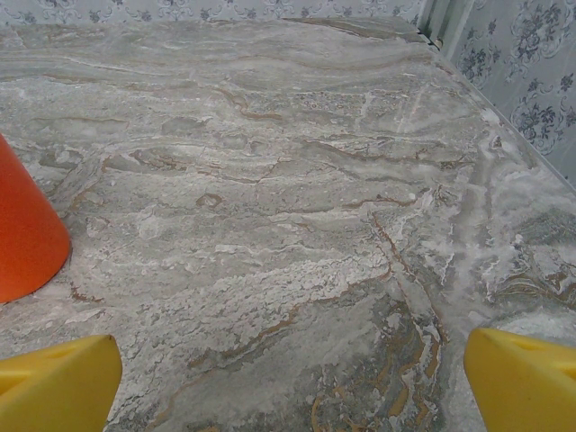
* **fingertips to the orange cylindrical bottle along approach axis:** 0.07 metres
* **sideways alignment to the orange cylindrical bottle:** left: 0.11 metres
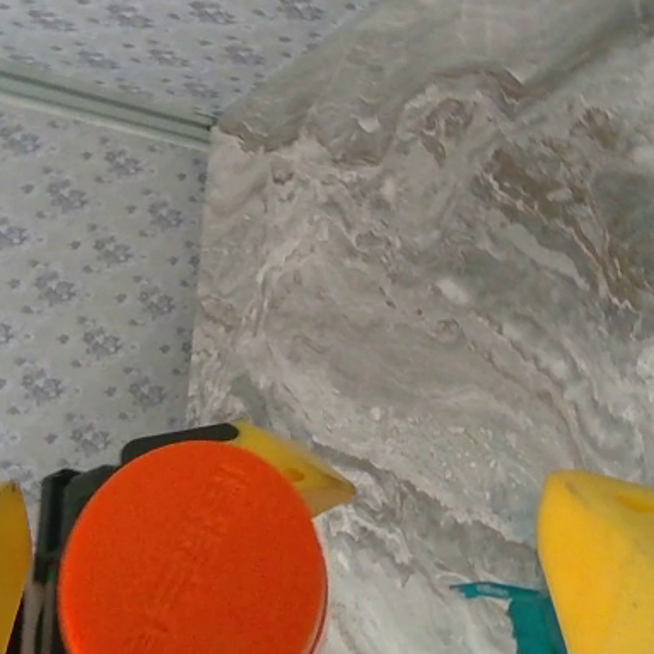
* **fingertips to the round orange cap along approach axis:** 0.02 metres
